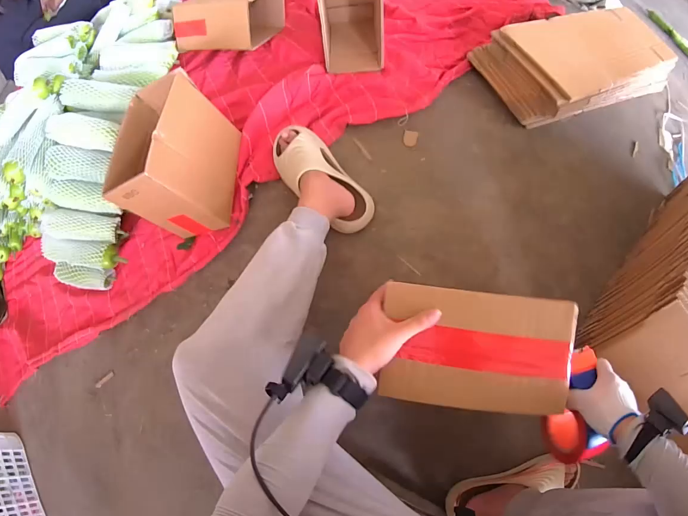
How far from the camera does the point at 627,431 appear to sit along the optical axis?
305 mm

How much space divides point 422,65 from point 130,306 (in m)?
0.95

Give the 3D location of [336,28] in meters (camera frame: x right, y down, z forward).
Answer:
(-0.034, -0.676, 0.936)

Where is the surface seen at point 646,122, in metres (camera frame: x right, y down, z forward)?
(0.931, -0.408, 0.788)

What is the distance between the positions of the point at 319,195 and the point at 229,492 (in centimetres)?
53.4

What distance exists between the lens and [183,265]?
753mm

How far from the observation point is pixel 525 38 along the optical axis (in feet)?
2.26

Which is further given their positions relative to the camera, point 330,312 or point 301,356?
point 330,312

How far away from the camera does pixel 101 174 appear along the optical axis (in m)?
0.67

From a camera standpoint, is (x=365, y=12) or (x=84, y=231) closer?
(x=84, y=231)

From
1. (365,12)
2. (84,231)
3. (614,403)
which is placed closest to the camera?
(614,403)

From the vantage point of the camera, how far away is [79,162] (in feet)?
2.13

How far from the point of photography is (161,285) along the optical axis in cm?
75.0

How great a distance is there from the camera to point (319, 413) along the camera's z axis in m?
0.36

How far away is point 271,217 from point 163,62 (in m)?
0.56

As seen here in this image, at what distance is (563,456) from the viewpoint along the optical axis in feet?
1.33

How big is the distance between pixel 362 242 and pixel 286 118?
0.37 metres

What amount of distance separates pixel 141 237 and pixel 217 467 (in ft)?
1.99

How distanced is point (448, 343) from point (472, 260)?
0.33 meters

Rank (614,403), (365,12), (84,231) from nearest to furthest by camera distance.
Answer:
(614,403)
(84,231)
(365,12)

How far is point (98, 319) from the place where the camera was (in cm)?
72.4

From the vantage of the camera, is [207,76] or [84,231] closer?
[84,231]

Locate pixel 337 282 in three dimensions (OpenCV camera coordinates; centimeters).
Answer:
(-1.3, 4.8, 72.8)
